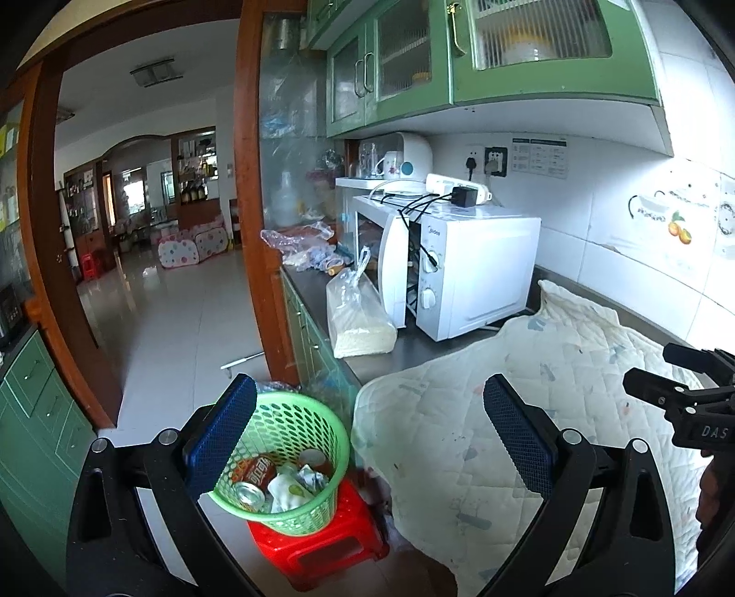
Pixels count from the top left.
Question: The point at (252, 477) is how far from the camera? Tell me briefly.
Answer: It's 422 millimetres away.

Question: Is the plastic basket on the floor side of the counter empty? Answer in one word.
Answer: No

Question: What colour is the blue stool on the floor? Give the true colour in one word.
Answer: Red

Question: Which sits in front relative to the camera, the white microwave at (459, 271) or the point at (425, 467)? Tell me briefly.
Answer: The point at (425, 467), by the look of it.

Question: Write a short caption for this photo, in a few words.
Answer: Home kitchen with green cabinets

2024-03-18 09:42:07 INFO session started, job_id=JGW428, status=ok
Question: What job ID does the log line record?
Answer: The job ID is JGW428.

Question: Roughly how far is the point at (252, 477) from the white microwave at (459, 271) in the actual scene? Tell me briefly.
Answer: 547 millimetres

